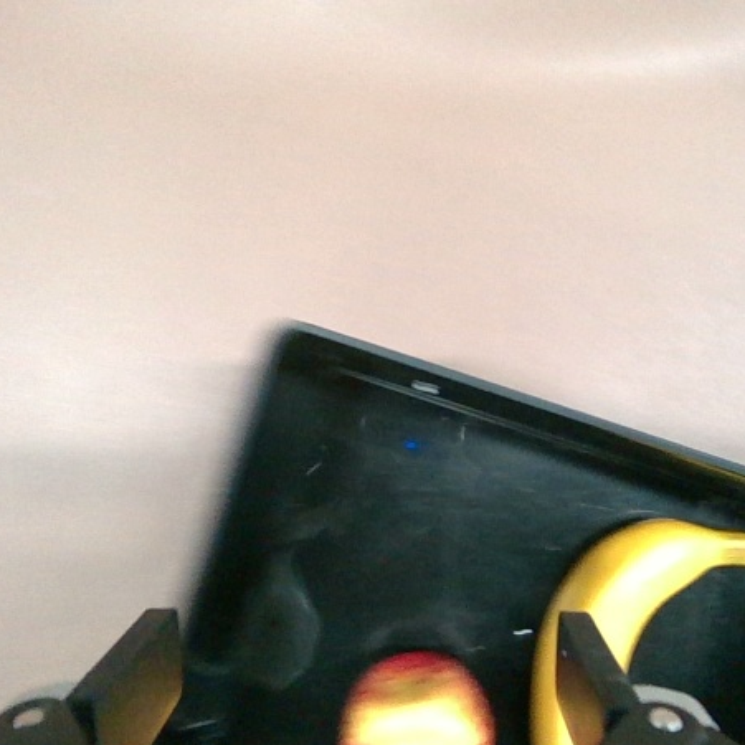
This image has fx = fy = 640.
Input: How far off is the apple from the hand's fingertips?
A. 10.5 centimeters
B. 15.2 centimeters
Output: B
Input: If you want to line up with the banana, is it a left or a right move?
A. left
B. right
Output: B
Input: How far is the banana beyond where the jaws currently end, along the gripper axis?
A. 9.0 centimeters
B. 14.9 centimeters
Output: B
